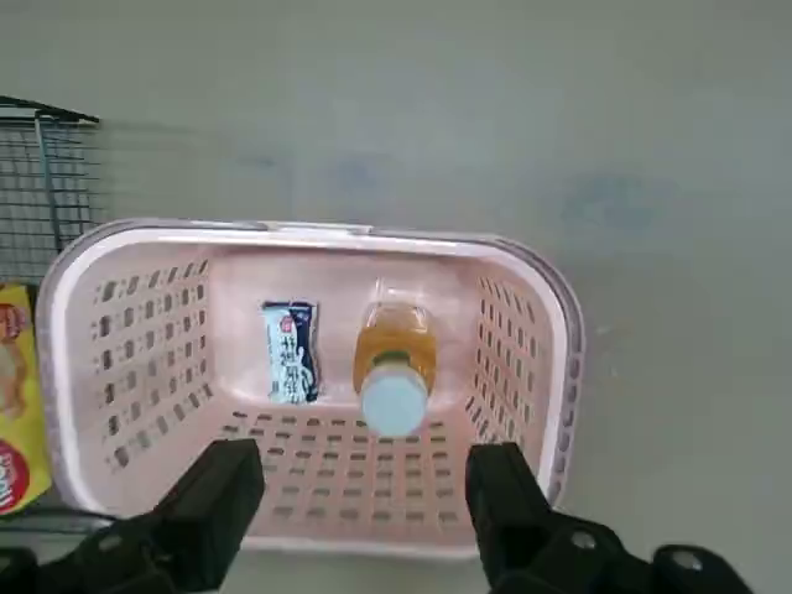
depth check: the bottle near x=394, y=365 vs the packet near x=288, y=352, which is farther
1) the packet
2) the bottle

1

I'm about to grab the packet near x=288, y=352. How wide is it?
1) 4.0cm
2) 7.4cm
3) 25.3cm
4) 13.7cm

1

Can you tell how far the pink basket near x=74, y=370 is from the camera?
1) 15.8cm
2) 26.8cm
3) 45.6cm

2

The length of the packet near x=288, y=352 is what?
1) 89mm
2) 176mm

1

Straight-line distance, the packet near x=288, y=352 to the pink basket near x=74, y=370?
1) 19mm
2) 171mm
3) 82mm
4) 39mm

2

